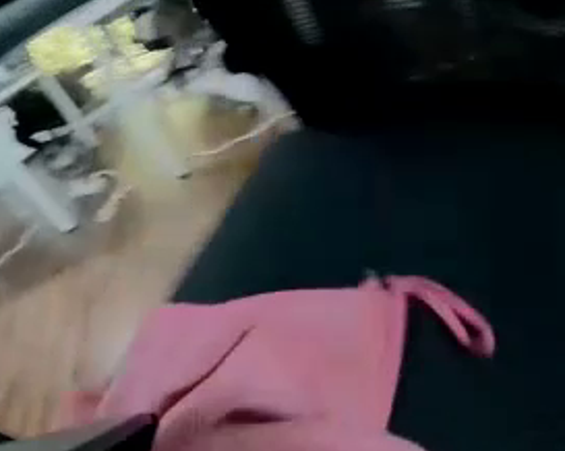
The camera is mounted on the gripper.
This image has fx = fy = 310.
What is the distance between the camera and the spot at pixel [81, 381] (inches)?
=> 25.7 in
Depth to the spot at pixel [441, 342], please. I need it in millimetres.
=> 127 mm
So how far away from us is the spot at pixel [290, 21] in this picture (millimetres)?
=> 216 mm
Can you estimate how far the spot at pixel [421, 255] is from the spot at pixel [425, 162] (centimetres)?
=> 7.1 cm
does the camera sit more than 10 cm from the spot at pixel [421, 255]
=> yes
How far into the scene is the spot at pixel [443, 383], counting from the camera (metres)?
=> 0.115 m
